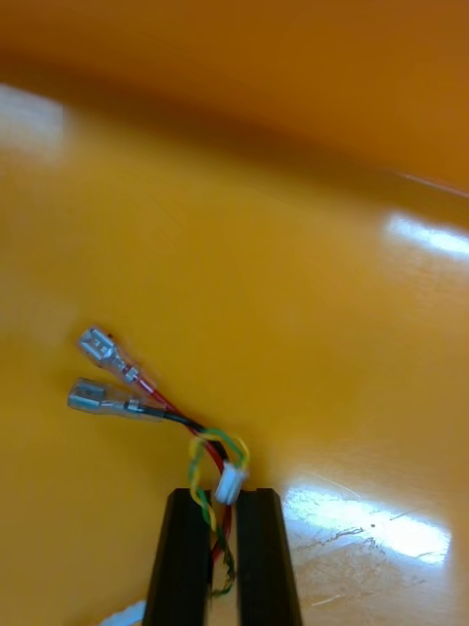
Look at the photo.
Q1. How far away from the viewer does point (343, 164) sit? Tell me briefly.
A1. 0.088 meters or so.

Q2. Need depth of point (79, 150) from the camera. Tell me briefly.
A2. Its depth is about 0.088 meters.

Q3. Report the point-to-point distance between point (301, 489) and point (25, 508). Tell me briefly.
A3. Just about 0.080 meters.

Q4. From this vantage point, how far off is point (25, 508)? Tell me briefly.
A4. 0.111 meters, roughly.

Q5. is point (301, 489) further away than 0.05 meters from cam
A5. yes

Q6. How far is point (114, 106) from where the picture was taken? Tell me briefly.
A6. Looks like 0.086 meters.

